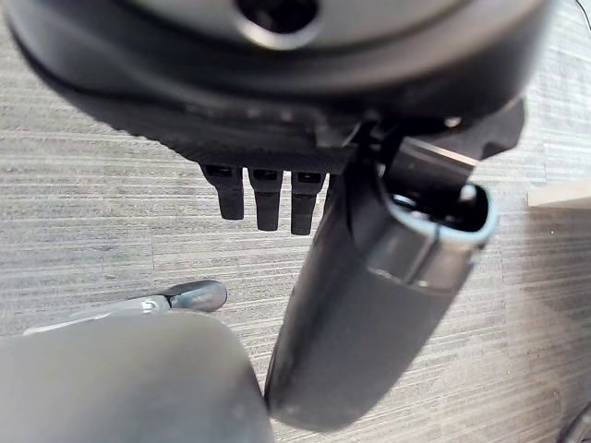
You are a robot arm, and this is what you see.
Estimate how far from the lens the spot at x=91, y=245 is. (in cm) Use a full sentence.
From the viewpoint of this photo, the spot at x=91, y=245 is 55.2 centimeters away.
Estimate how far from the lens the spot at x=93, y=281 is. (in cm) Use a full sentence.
From the viewpoint of this photo, the spot at x=93, y=281 is 54.9 centimeters away.
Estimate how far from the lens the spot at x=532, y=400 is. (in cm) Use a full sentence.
From the viewpoint of this photo, the spot at x=532, y=400 is 89.2 centimeters away.
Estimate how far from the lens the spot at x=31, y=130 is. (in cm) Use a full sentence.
From the viewpoint of this photo, the spot at x=31, y=130 is 53.5 centimeters away.
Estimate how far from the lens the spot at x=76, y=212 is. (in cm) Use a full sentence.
From the viewpoint of this photo, the spot at x=76, y=212 is 54.9 centimeters away.
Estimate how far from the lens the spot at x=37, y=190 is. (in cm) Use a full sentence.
From the viewpoint of this photo, the spot at x=37, y=190 is 53.1 centimeters away.
